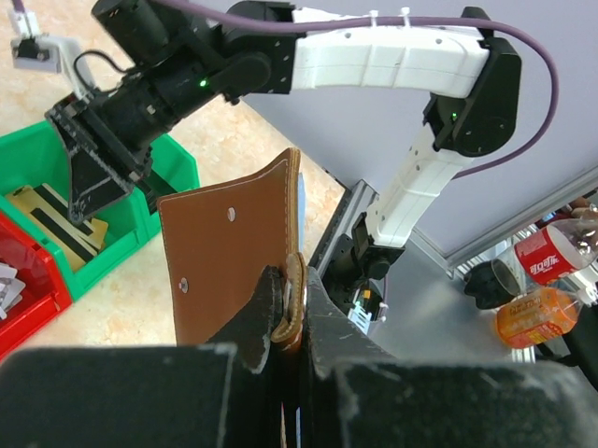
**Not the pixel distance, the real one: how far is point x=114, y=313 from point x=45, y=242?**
roughly 12 centimeters

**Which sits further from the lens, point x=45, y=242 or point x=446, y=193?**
point x=446, y=193

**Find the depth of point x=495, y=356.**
roughly 89 centimeters

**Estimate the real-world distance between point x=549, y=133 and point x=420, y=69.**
roughly 53 centimeters

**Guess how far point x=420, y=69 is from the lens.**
roughly 38 centimeters

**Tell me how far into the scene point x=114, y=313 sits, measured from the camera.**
roughly 47 centimeters

